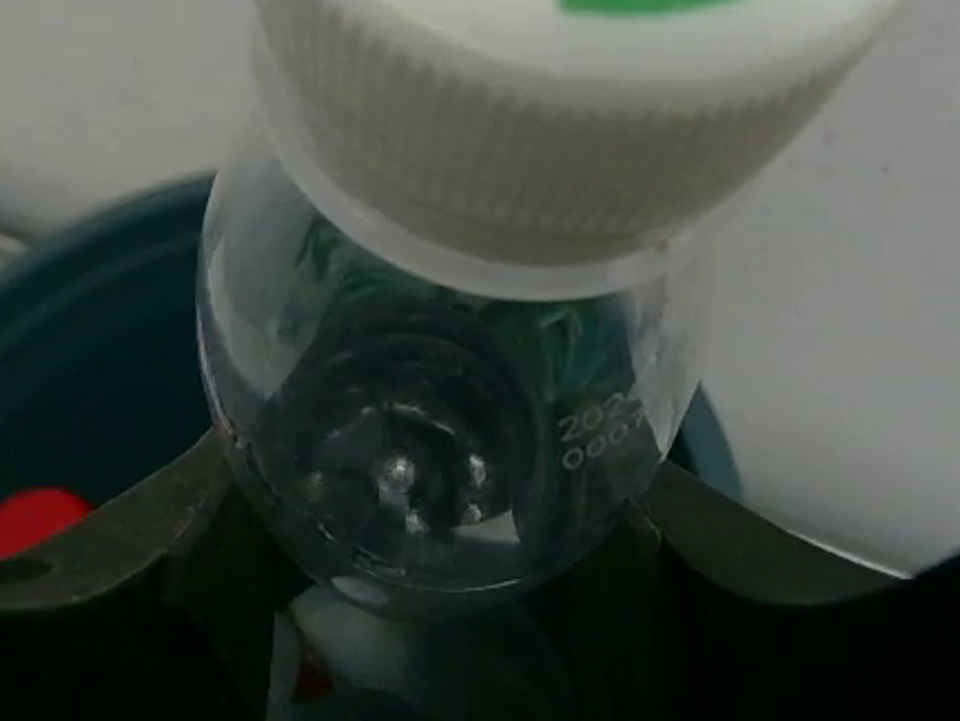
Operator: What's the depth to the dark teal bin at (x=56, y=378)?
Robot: About 265 millimeters from the camera.
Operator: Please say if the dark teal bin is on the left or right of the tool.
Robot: Looks like left.
